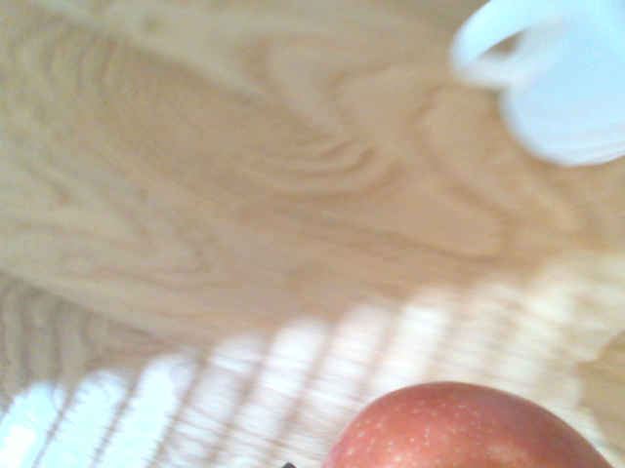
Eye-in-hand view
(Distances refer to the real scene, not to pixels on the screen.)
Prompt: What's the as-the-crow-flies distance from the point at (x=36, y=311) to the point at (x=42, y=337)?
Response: 0.4 inches.

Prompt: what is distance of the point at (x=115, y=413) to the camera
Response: 8.2 inches.

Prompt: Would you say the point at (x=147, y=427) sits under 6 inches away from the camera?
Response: No.

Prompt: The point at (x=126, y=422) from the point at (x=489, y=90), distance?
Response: 6.9 inches.

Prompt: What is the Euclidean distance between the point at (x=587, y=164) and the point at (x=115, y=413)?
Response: 7.4 inches.

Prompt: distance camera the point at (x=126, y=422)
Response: 8.2 inches.

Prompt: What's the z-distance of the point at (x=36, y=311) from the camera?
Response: 8.3 inches.

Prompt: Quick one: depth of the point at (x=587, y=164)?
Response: 8.4 inches.

